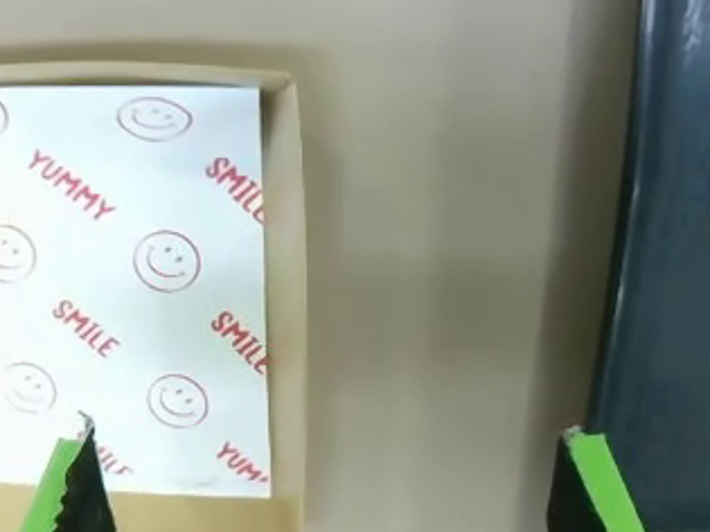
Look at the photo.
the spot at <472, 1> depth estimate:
0.194 m
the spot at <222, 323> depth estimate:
0.223 m
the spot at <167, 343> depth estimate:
0.225 m
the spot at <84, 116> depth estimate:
0.185 m
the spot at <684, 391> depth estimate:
0.227 m
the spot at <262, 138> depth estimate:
0.205 m
